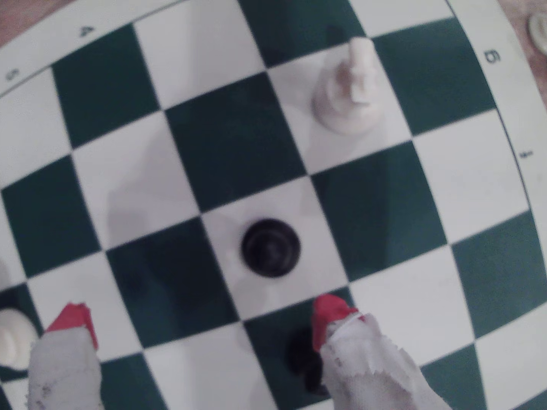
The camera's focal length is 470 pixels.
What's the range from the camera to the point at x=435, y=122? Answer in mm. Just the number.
150

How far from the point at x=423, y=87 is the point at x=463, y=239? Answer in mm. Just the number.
54

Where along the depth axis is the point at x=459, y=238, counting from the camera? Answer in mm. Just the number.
149

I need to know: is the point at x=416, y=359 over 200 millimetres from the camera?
No

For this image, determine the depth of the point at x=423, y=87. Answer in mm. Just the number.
150

